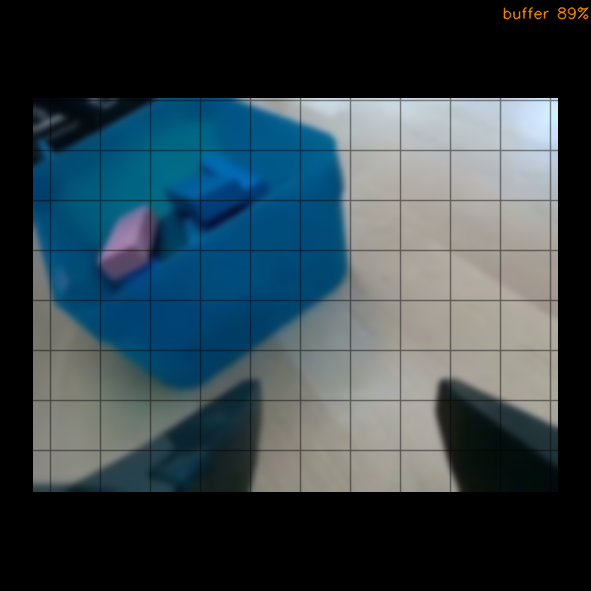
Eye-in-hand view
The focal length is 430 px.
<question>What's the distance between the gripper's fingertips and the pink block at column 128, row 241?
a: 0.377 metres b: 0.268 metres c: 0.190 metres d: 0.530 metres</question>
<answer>c</answer>
